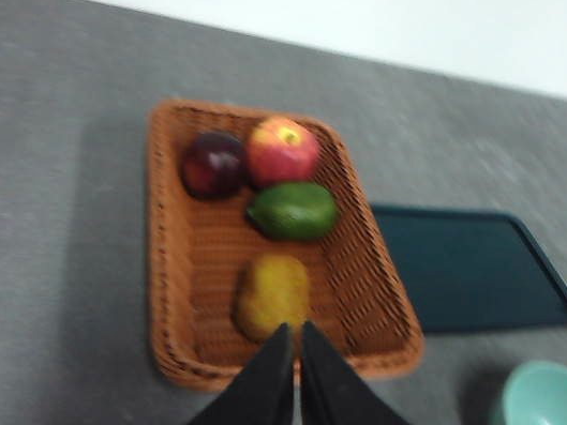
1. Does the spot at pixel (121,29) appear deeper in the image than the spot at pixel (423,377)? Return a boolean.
True
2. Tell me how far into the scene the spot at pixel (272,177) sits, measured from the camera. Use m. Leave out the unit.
0.452
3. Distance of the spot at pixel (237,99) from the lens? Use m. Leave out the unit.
0.617
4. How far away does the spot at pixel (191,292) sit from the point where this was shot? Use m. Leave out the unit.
0.387
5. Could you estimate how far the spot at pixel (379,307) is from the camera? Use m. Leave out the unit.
0.391
